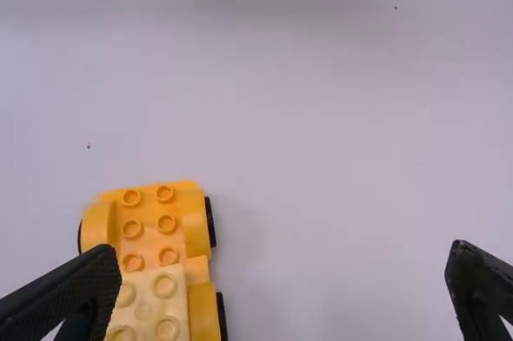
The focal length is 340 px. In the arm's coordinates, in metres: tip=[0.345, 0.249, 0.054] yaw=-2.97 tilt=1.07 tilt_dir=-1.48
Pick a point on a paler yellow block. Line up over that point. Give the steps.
Paler yellow block: at (155, 306)
Going straight down, the gripper lands at: (256, 310)
Offset right in the picture ≈ -0.042 m
Offset up in the picture ≈ -0.005 m
Picture right, in the arm's axes = (cos(yaw), sin(yaw)) = (cos(-2.97), sin(-2.97)) = (-0.985, -0.171)
Picture up, in the arm's axes = (-sin(yaw), cos(yaw)) = (0.171, -0.985)
Move = offset right · picture right + offset up · picture up = -0.042 · (-0.985, -0.171) + (-0.005) · (0.171, -0.985) = (0.041, 0.012) m
Goal = tip + move = (0.345, 0.249) + (0.041, 0.012) = (0.386, 0.261) m
Length of the move = √(0.041² + 0.012²) = 0.043 m
Already lined up (within 0.02 m)? 0.043 ≥ 0.02, so no
